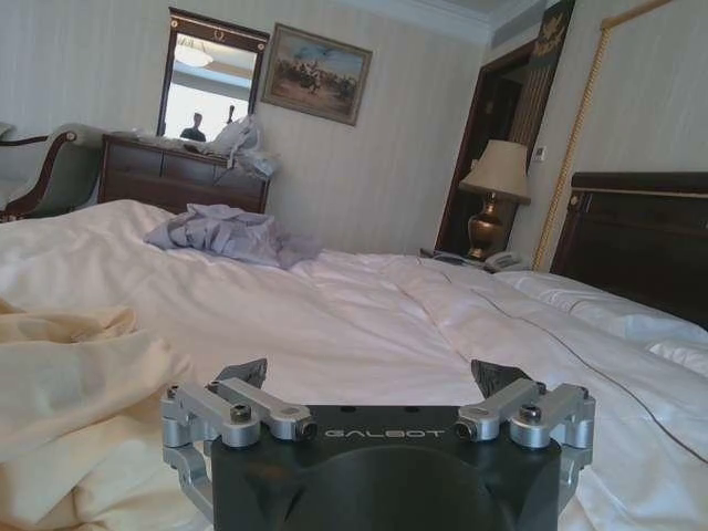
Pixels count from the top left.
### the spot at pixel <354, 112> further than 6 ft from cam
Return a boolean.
True

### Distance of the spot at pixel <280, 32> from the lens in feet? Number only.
11.1

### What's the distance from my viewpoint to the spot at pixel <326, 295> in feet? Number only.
3.5

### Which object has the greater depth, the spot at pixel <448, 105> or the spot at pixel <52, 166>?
spot at pixel <448, 105>

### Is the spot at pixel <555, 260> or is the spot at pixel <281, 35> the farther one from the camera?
spot at pixel <281, 35>

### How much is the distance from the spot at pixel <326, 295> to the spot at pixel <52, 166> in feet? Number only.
8.3

